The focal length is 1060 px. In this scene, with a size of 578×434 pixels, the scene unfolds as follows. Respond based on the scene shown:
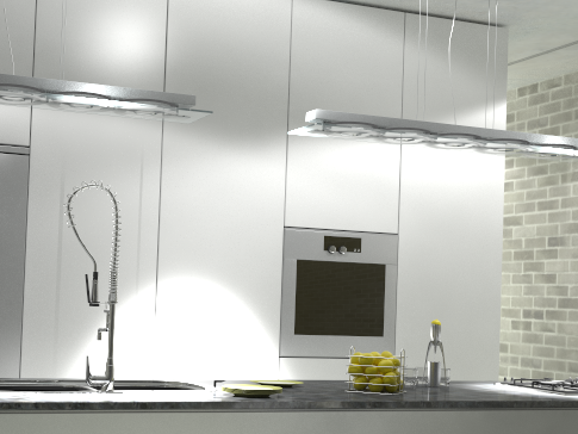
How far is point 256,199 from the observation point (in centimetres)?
563

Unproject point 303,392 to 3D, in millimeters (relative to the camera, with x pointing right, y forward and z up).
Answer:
(53, 3931, -658)

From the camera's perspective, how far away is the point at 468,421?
3.87 m

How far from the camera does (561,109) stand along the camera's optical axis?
24.9 ft

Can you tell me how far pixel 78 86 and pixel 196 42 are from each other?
1.63 metres

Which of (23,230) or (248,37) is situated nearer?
(23,230)

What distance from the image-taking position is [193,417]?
3443mm

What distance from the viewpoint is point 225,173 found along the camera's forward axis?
5.57m

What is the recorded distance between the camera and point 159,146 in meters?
5.43

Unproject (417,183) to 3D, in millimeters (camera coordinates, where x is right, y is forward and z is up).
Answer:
(729, 6039, 191)

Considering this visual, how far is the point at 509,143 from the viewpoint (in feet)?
15.3

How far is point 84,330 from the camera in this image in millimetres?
5215

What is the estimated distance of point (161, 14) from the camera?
548 cm

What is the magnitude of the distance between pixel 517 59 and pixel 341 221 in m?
2.14

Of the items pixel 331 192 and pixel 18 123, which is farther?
pixel 331 192

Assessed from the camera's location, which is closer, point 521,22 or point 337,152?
point 337,152

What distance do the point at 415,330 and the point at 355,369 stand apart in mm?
1984

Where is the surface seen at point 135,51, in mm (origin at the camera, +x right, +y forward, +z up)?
(-785, 5410, 840)

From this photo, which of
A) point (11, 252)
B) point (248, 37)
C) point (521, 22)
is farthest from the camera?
point (521, 22)

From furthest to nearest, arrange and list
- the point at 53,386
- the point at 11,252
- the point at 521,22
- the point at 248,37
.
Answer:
the point at 521,22 → the point at 248,37 → the point at 11,252 → the point at 53,386

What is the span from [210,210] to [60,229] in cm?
80

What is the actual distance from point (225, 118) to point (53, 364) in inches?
61.3

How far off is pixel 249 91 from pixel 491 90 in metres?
1.53
